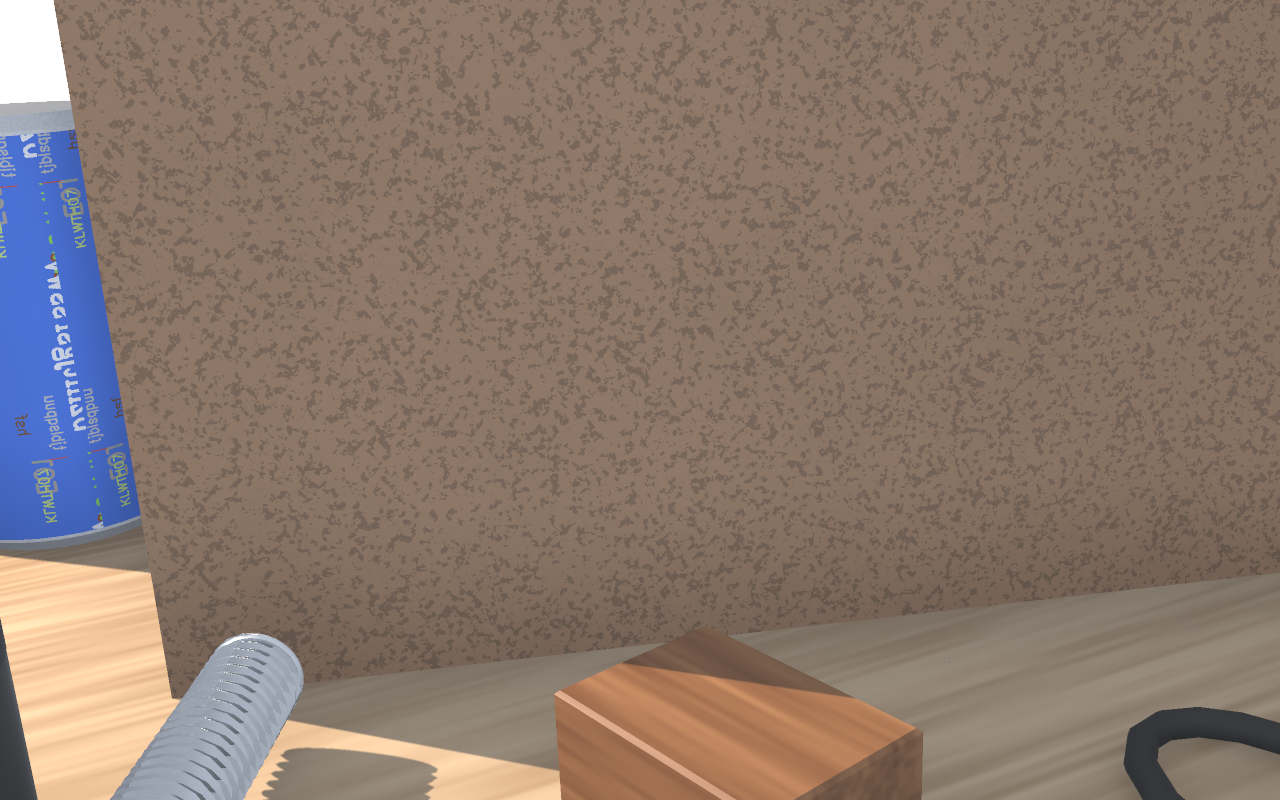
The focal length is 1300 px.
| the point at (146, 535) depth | 27.8 cm |
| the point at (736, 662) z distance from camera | 24.2 cm |
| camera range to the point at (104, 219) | 25.8 cm |
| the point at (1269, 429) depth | 31.4 cm |
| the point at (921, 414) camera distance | 29.8 cm |
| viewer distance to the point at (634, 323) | 28.1 cm |
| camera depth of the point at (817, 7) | 26.8 cm |
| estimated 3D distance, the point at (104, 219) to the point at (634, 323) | 10.9 cm |
